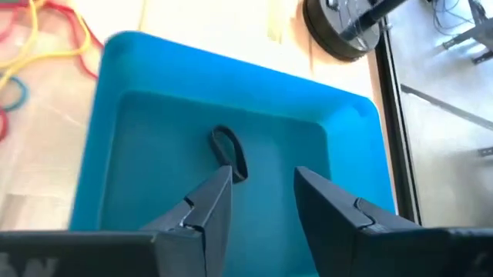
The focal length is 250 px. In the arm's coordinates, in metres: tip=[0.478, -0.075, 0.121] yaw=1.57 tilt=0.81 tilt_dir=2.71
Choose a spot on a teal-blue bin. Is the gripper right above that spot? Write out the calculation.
Teal-blue bin: pixel (177, 89)
Going straight down, the gripper lands at: (198, 205)
Gap right in the picture ≈ -0.030 m
Gap up in the picture ≈ 0.100 m
Picture right, in the arm's axes = (cos(yaw), sin(yaw)) = (cos(1.57), sin(1.57)) = (0.001, 1.000)
Picture up, in the arm's axes = (-sin(yaw), cos(yaw)) = (-1.000, 0.001)
Move = gap right × picture right + gap up × picture up = -0.030 × (0.001, 1.000) + 0.100 × (-1.000, 0.001) = (-0.100, -0.030) m
New position = tip + move = (0.478, -0.075) + (-0.100, -0.030) = (0.378, -0.105) m
Distance to move = √((-0.100)² + (-0.030)²) = 0.104 m
Lined up (within 0.02 m)? 0.104 ≥ 0.02, so no
